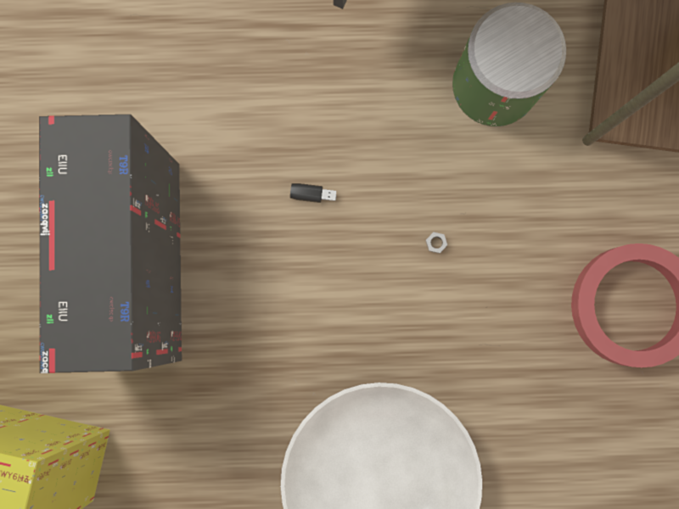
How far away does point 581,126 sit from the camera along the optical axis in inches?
32.57

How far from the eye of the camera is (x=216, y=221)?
0.821 m

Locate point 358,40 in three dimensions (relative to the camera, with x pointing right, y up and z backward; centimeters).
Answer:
(1.7, 18.6, -83.3)

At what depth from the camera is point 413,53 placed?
2.731ft

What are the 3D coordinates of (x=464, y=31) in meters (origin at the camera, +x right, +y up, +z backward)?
(0.109, 0.194, -0.834)

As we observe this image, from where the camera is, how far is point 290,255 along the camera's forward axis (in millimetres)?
819

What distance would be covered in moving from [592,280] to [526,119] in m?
0.150

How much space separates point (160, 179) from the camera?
28.92 inches

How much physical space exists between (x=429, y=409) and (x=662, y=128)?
1.017 ft

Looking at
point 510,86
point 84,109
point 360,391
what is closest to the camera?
point 510,86

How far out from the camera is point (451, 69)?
831mm

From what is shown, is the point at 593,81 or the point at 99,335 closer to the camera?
the point at 99,335

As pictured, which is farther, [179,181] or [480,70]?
[179,181]

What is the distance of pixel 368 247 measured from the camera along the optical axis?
0.819 m

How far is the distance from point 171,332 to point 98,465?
0.430ft

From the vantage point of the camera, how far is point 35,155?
2.708 feet

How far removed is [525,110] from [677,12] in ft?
0.560
